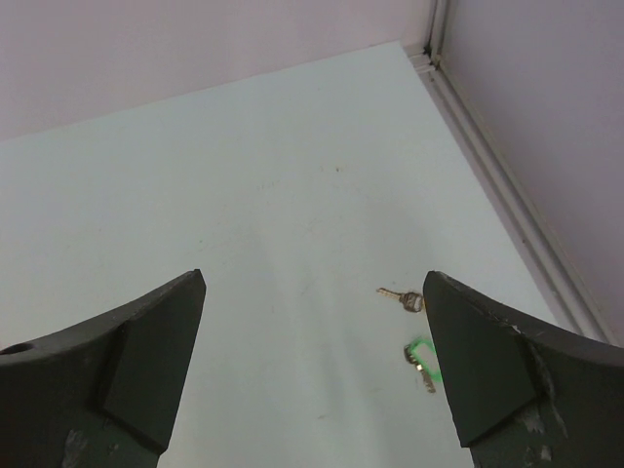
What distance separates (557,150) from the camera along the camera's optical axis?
0.436m

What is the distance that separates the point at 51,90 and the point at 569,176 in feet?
2.389

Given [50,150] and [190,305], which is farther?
[50,150]

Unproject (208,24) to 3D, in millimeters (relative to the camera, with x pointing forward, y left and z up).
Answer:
(551, 158, 309)

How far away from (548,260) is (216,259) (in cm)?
40.2

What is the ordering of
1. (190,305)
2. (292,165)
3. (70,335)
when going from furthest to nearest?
1. (292,165)
2. (190,305)
3. (70,335)

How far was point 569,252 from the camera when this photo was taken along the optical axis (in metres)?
0.449

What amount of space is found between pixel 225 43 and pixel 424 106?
319mm

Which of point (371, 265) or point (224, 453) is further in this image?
point (371, 265)

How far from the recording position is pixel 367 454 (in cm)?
36.5

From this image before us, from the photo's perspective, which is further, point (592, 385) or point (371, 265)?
point (371, 265)

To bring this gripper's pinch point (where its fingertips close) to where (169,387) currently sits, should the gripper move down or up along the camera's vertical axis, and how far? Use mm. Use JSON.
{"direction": "down", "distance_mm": 29}

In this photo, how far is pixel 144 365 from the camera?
0.099 metres

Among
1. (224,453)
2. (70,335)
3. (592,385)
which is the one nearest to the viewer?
(592,385)

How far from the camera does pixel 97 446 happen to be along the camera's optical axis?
79 millimetres

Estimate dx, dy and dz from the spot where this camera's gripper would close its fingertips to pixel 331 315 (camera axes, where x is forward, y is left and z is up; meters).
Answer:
(0.286, -0.018, -0.073)

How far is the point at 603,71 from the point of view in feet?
1.156

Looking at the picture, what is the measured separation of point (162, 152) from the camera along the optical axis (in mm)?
589

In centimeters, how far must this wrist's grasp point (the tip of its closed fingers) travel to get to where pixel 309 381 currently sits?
28.8

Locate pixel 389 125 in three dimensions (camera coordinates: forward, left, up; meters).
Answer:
(0.567, -0.109, 0.165)

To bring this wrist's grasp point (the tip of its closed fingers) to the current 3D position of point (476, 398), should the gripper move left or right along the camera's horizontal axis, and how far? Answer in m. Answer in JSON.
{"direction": "right", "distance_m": 0.044}

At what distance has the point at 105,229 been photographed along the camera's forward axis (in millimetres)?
530

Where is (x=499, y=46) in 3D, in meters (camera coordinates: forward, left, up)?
(0.497, -0.242, 0.251)

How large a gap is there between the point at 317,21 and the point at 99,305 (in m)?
0.511

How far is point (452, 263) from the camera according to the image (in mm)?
450

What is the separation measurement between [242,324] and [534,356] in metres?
0.396
